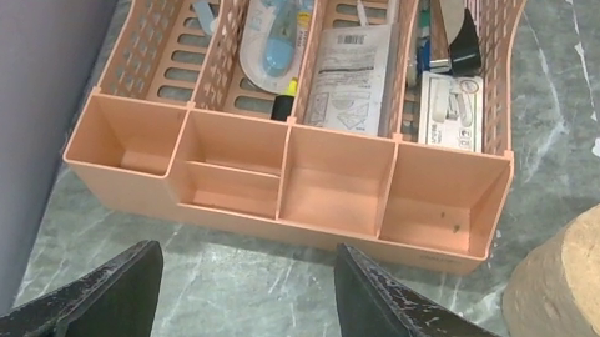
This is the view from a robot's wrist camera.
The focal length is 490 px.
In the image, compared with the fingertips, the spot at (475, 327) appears lower.
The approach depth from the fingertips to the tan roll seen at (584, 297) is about 6 centimeters.
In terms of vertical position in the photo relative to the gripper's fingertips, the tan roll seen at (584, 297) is further down.
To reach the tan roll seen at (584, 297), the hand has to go right.
